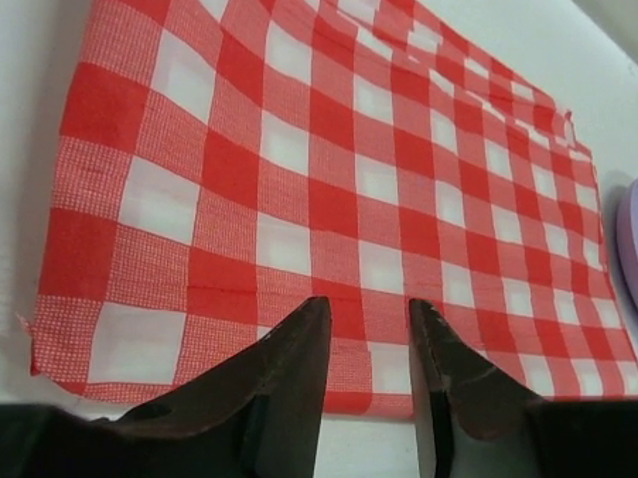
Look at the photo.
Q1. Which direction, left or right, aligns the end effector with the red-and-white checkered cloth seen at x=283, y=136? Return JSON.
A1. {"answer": "left"}

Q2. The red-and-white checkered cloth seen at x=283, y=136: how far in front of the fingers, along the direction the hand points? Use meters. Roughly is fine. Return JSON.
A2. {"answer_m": 0.14}

